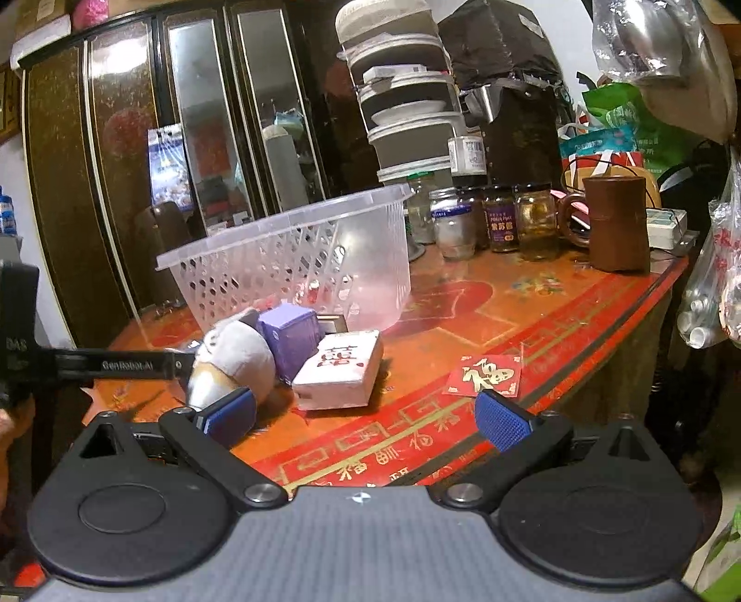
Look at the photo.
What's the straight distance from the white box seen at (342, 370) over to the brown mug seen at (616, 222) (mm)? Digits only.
335
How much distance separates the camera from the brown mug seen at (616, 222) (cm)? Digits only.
30.2
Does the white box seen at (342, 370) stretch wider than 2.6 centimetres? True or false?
true
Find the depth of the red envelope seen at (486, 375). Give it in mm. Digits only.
226
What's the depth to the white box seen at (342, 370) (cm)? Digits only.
21.9
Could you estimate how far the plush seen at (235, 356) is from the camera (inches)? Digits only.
8.4
